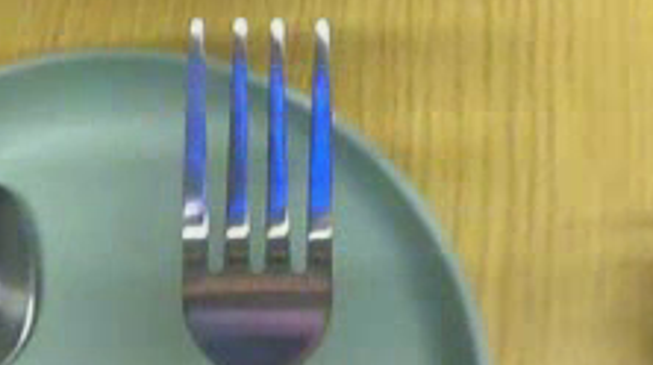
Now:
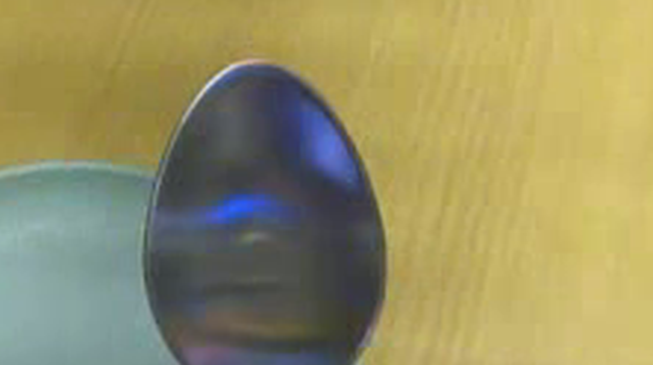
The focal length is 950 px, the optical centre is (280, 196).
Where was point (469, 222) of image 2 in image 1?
[524, 55]
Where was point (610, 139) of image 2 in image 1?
out of view
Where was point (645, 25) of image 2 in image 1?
out of view
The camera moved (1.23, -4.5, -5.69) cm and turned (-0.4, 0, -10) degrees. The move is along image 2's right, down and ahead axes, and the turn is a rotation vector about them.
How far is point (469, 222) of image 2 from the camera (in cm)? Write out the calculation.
Same point in image 1: (524, 55)
Lens distortion: too large to triangulate
Depth by eye ≈ 31.8 cm
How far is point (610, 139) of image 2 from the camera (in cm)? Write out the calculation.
Same point in image 1: out of view, so can't triangulate
Depth by eye ≈ 32.3 cm
